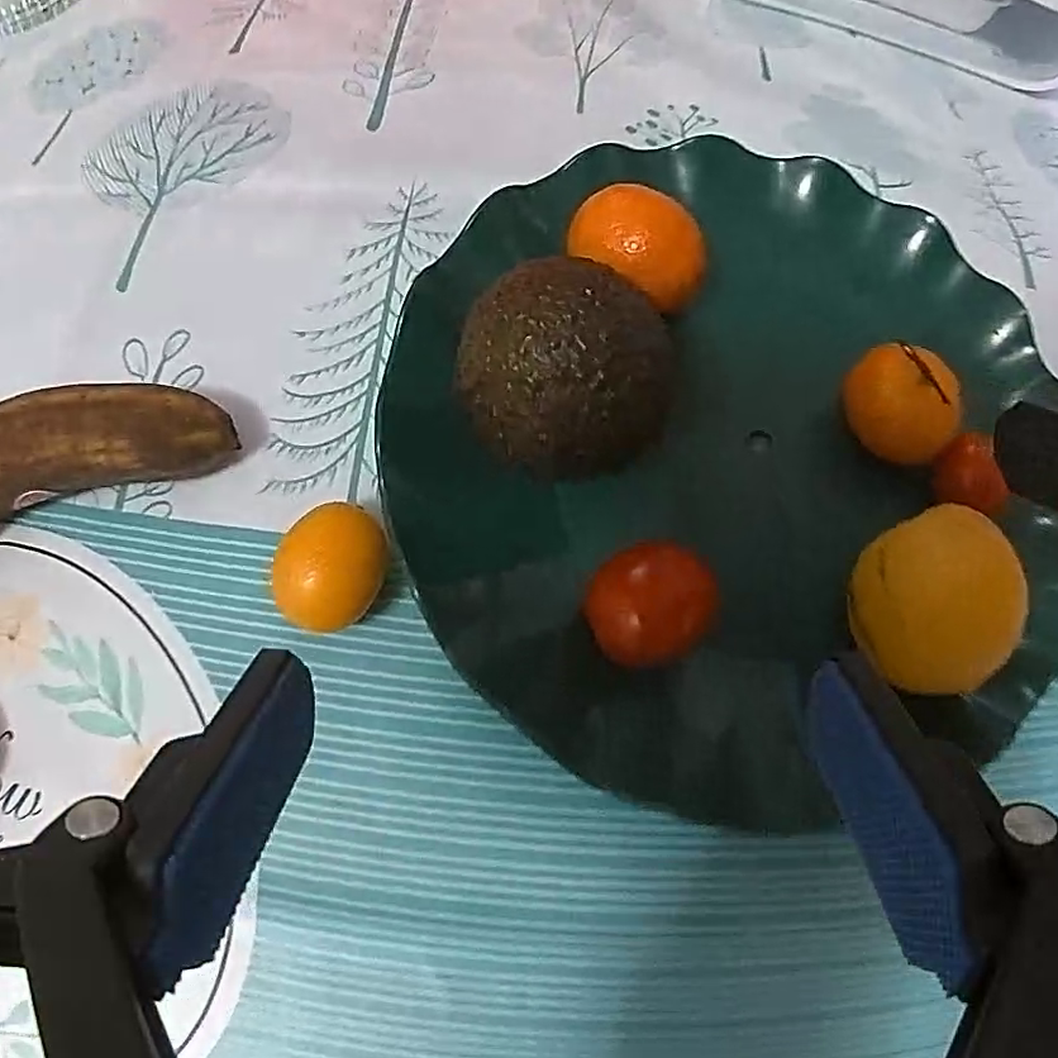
Question: A vertical partition drawn in the image halfway between the yellow peach located at (937,597) and the brown banana located at (39,457) splits the picture in two. Which part holds the yellow peach located at (937,597): right or left?
Answer: Right

Question: A vertical line starts at the photo's centre and slides sideways. To reach a side edge without ever crossing the brown banana located at (39,457), which way should it slide, right or left?
Answer: Right

Question: Sweeping the yellow peach located at (937,597) away from the tomato located at (649,601) means moving it which way in the image, right or left?
Answer: Right

Question: If this photo were printed on thin paper and viewed from the front, which side would the dark green scalloped plate located at (824,286) be on, right or left?
Answer: Right

